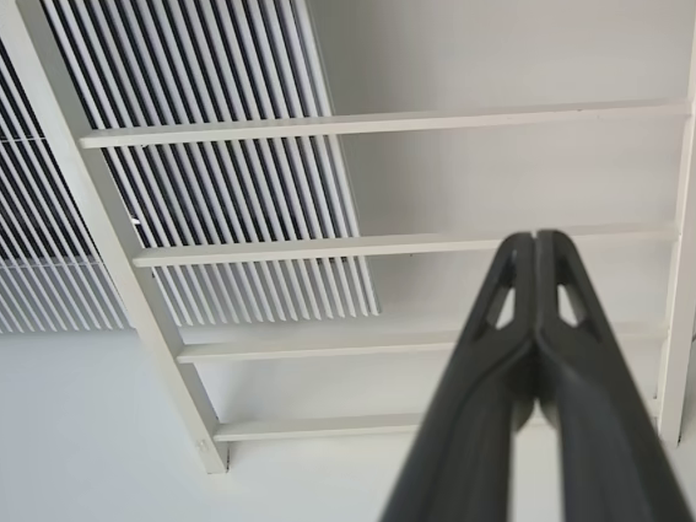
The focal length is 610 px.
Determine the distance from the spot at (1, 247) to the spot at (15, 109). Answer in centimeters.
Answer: about 32.7 centimeters
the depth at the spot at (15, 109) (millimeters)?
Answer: about 1132 millimeters
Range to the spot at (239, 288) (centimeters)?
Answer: about 116.1 centimeters
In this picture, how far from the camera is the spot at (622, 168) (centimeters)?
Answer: about 96.5 centimeters
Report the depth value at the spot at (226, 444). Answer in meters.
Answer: about 1.295 meters
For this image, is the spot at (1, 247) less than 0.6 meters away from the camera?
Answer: nope
